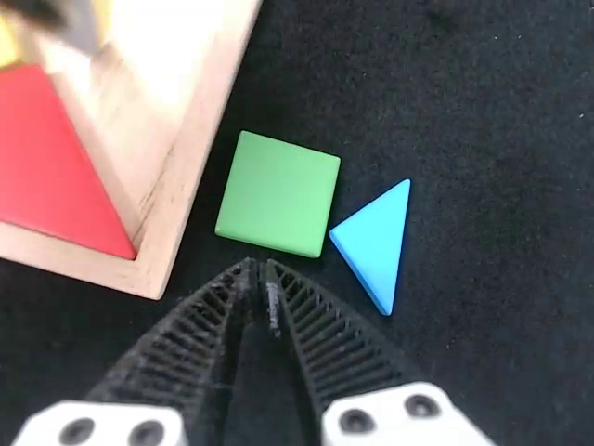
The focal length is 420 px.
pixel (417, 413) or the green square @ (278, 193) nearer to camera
pixel (417, 413)
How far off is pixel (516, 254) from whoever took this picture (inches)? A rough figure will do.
approximately 6 in
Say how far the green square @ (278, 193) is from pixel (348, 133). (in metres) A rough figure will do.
approximately 0.04 m
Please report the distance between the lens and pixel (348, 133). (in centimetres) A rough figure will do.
approximately 16 cm
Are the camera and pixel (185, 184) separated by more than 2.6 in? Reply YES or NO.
YES
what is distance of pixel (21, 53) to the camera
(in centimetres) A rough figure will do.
approximately 14 cm
